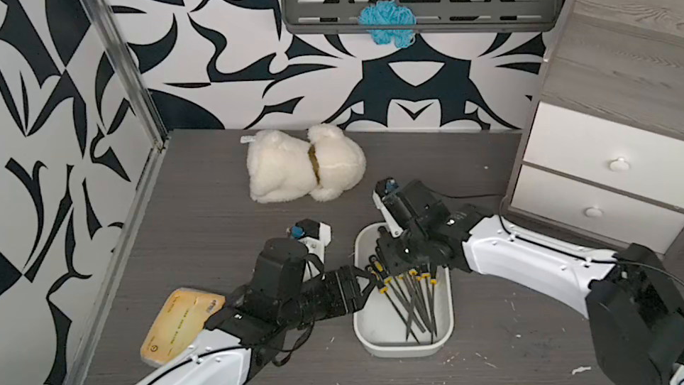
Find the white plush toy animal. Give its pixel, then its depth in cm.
(282, 167), 101.0 cm
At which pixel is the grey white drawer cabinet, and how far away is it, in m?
(646, 104), 0.832 m
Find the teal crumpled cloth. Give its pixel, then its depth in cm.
(381, 12), 92.3 cm
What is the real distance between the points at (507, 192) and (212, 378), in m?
0.66
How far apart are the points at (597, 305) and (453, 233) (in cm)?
20.9
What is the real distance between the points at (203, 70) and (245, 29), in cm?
15.0
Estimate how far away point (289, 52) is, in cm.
110.7
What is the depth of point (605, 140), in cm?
81.5
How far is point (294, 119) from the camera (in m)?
1.24
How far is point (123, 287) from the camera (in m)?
0.98
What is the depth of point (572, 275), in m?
0.55
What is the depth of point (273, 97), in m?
1.19
